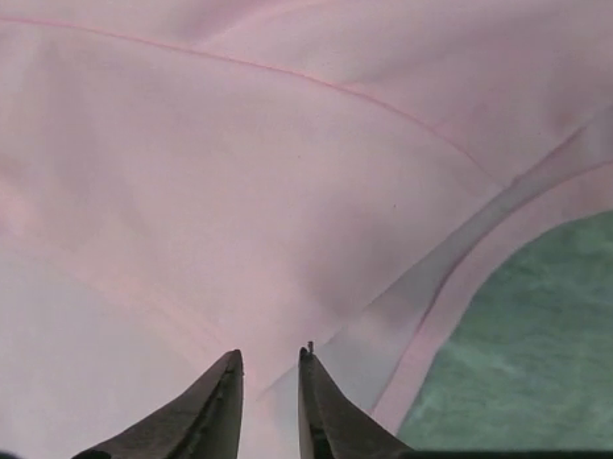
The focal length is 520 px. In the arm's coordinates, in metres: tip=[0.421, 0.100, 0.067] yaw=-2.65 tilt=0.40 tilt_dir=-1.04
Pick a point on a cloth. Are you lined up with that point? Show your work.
Cloth: at (272, 170)
Going straight down, the gripper lands at: (276, 288)
Error right in the picture ≈ -0.001 m
Error up in the picture ≈ 0.045 m
Picture right, in the arm's axes = (cos(yaw), sin(yaw)) = (cos(-2.65), sin(-2.65)) = (-0.882, -0.472)
Picture up, in the arm's axes = (-sin(yaw), cos(yaw)) = (0.472, -0.882)
Move = error right × picture right + error up × picture up = -0.001 × (-0.882, -0.472) + 0.045 × (0.472, -0.882) = (0.022, -0.039) m
Target = tip + move = (0.421, 0.100) + (0.022, -0.039) = (0.443, 0.061) m
Distance to move = √(0.022² + (-0.039)²) = 0.045 m
Lined up (within 0.02 m)? 0.045 ≥ 0.02, so no
